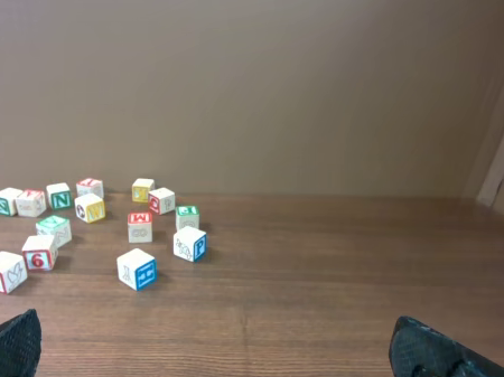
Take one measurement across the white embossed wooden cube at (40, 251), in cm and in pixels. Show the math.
Physical span ≈ 4.1 cm
Opposite edges: (40, 235), (40, 270)
Span in the image = 270 − 235 = 35 px
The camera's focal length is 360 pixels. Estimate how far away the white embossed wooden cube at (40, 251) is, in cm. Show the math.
Depth = focal length × physical span ÷ span in the image = 360 × 4.1 ÷ 35 = 42.2 cm
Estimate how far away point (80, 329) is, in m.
0.343
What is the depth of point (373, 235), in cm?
53.4
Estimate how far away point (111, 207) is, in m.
0.575
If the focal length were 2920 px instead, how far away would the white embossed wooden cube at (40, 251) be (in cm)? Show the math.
Depth = focal length × physical span ÷ span in the image = 2920 × 4.1 ÷ 35 = 342.1 cm
